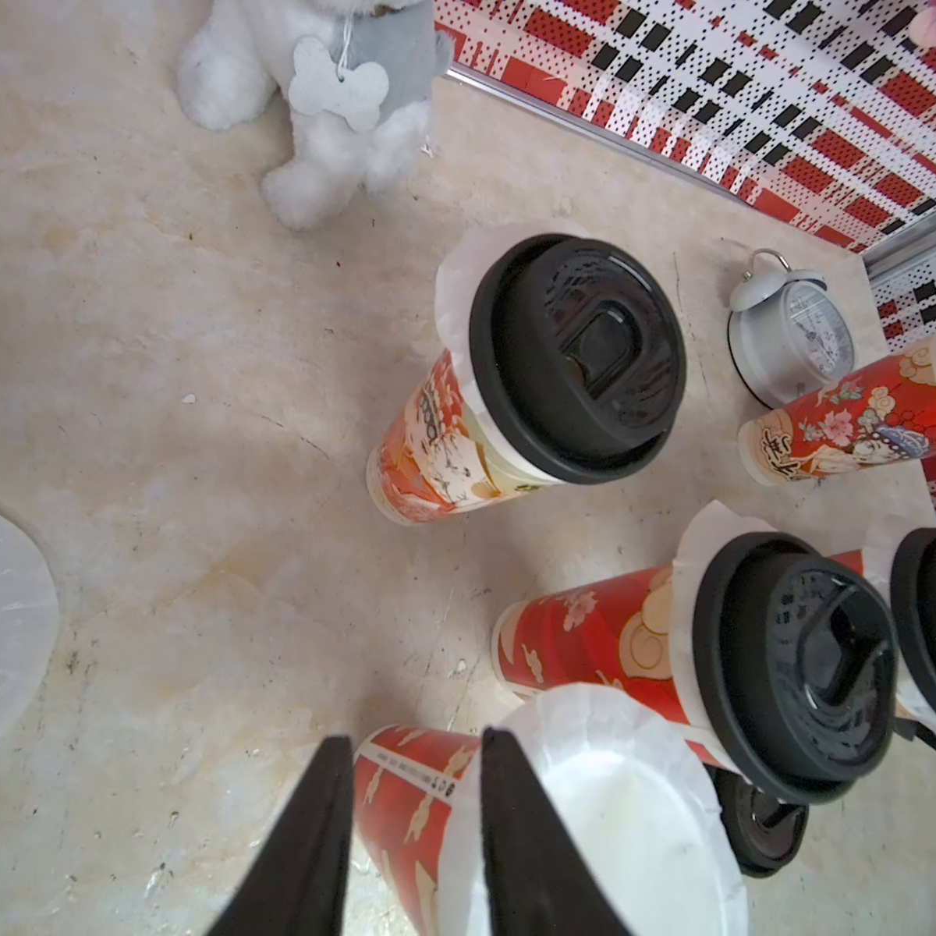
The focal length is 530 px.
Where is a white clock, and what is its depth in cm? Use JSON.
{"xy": [792, 331], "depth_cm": 48.6}
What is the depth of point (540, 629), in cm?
29.0
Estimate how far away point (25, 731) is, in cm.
23.7
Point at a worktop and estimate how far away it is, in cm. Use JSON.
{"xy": [64, 324], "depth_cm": 28.9}
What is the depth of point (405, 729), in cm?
28.0
